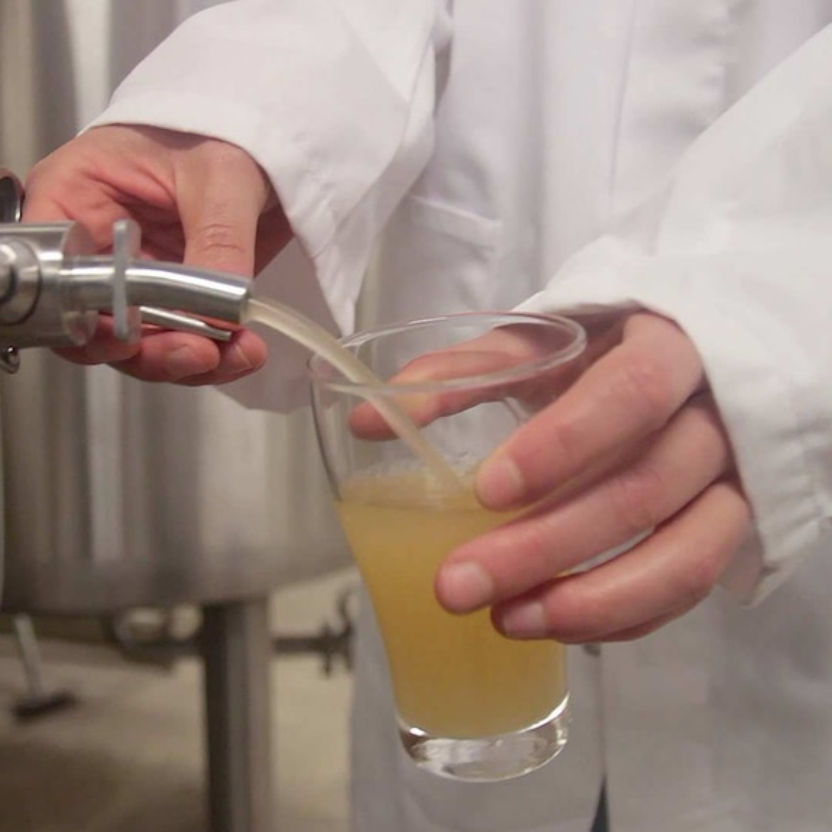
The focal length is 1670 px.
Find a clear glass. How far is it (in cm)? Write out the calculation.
Position in the image: (440, 512)
Edge pixels: (427, 321), (470, 777)
Apparent span = sqrt((470 - 427)^2 + (777 - 321)^2) = 458 px
True span ≈ 13.5 cm
Distance = focal length * true span / apparent span = 1670 * 13.5 / 458 = 49.2 cm
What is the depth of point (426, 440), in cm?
46.8
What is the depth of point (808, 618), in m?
0.596
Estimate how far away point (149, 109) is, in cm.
53.9
